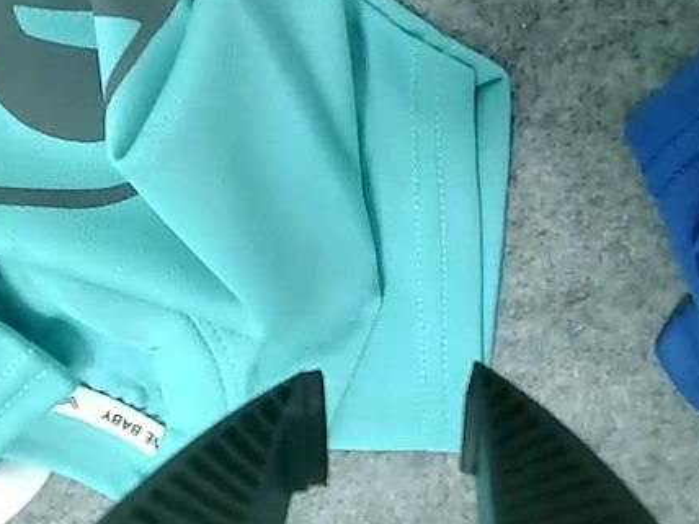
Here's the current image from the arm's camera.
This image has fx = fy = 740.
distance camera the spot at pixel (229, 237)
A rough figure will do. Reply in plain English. Its depth is about 170 millimeters.
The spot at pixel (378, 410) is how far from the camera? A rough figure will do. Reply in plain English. It's roughly 214 millimeters from the lens.
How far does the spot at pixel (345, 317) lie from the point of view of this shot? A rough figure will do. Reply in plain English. It's about 198 millimeters away.
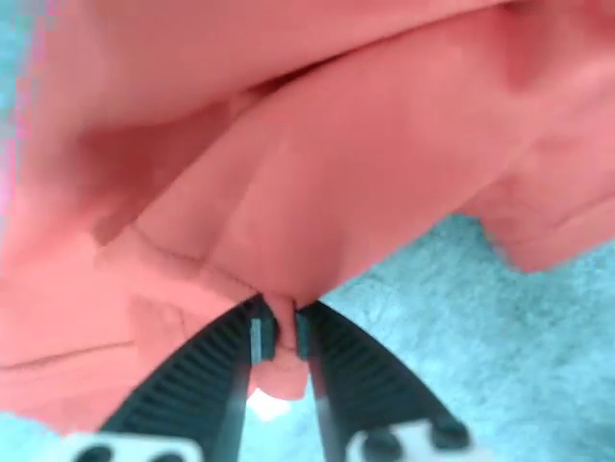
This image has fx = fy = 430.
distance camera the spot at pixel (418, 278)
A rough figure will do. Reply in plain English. Its depth is about 159 millimeters.
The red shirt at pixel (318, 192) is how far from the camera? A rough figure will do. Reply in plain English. It's roughly 118 millimeters from the lens.
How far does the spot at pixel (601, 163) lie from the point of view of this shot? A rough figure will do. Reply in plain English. It's about 121 millimeters away.
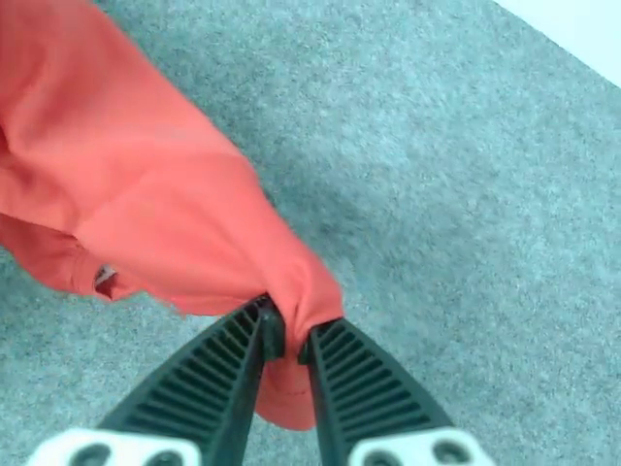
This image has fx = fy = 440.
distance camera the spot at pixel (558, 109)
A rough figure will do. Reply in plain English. Its depth is about 384 millimeters.
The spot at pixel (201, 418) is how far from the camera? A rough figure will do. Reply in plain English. It's roughly 84 millimeters from the lens.
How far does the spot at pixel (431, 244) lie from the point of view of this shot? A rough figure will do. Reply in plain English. It's about 332 millimeters away.
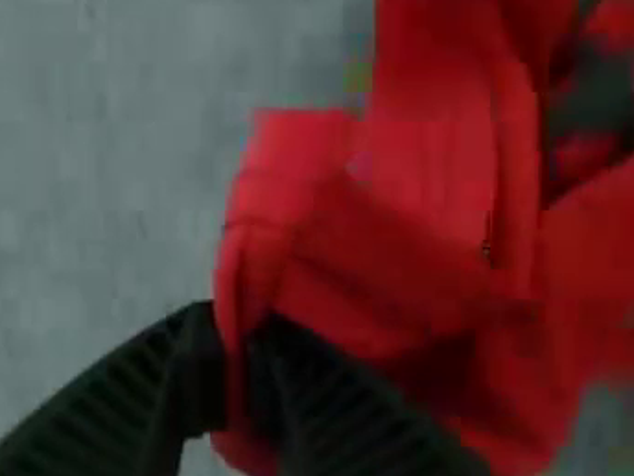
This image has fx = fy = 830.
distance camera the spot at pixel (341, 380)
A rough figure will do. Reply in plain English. Its depth is about 112 millimeters.
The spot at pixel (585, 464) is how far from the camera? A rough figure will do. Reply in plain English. It's roughly 245 millimeters from the lens.
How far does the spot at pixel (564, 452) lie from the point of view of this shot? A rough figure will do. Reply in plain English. It's about 246 millimeters away.
